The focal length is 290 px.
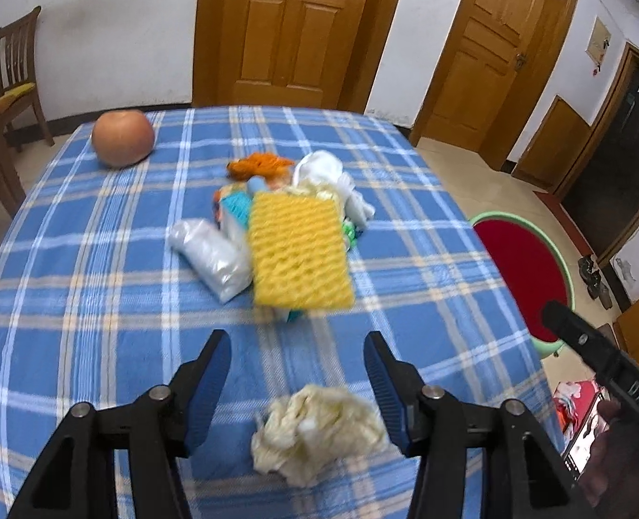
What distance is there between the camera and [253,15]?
115.7cm

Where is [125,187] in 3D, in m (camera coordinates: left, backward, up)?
(0.202, -0.249, 0.077)

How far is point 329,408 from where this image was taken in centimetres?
13.0

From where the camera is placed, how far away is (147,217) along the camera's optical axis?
0.23 meters

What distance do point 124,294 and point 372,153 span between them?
345 millimetres

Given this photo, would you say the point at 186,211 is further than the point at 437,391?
Yes

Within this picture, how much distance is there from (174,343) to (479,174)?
2207 millimetres

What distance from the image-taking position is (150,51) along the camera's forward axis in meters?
1.00

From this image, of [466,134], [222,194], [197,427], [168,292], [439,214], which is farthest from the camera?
[466,134]

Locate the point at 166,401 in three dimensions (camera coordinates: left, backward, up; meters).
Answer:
(0.044, -0.068, -0.041)

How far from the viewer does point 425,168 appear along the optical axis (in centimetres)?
39.3

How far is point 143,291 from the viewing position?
0.19 meters

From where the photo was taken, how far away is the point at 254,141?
342 millimetres

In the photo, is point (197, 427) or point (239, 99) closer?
point (197, 427)

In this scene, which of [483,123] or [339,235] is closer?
[339,235]

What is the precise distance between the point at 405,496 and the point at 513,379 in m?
0.15

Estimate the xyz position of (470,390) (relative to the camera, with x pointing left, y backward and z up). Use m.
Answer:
(-0.123, -0.194, -0.104)

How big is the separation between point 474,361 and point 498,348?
38 mm

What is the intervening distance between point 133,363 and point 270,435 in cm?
10.5

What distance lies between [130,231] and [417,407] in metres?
0.25

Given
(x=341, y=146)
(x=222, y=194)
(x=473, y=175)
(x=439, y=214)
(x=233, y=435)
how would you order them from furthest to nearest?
(x=473, y=175) → (x=341, y=146) → (x=439, y=214) → (x=222, y=194) → (x=233, y=435)

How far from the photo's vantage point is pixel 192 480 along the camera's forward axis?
0.12 metres

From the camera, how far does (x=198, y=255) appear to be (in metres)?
0.19
